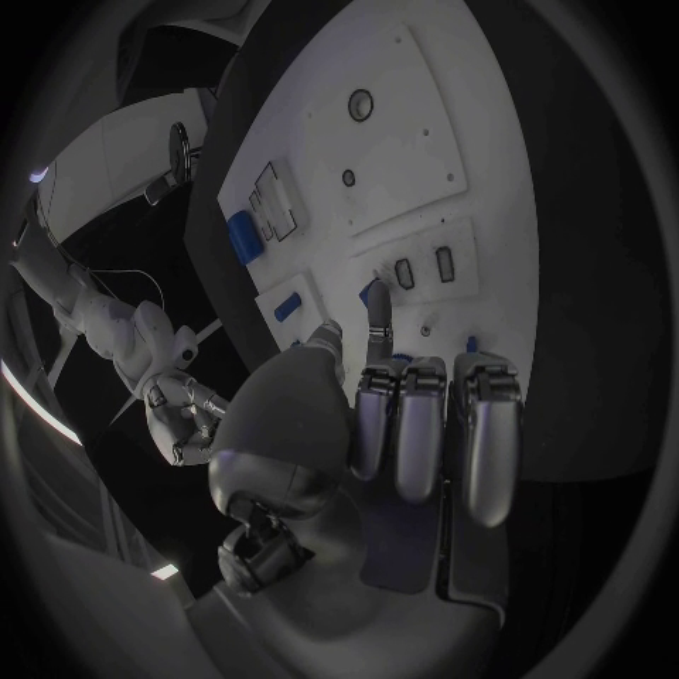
Checking: how far is point column 412, row 286 from point column 337, row 171?
Options: 53 mm | 108 mm
108 mm
Report the depth value at point column 251, row 232.
Options: 501 mm | 1025 mm | 245 mm
245 mm
How far back from the lens is point column 415, row 204?
Options: 129 mm | 262 mm
129 mm
What depth does the camera see point column 412, row 286 at?
Options: 165 mm | 352 mm | 241 mm | 113 mm
165 mm
